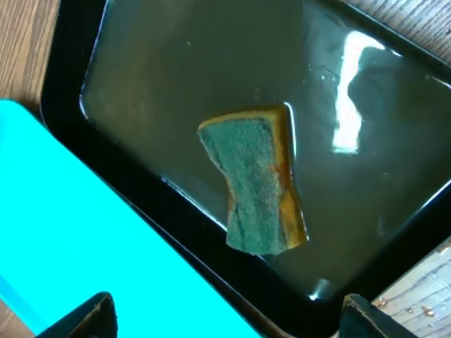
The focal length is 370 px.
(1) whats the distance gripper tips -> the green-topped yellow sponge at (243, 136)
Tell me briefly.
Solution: Around 150 mm to the green-topped yellow sponge.
